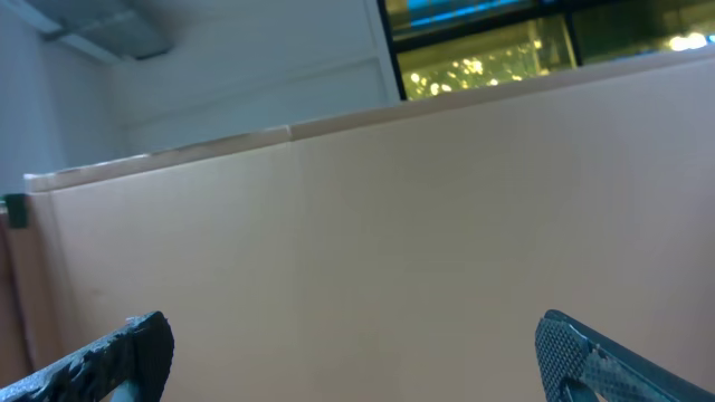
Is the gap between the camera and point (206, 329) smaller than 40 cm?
No

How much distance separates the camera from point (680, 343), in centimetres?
Approx. 68.5 cm

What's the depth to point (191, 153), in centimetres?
Approx. 70.5 cm

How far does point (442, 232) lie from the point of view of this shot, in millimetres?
Approx. 681 mm

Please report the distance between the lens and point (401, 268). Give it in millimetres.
Approx. 686 mm

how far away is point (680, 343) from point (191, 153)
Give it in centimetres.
Approx. 100.8 cm

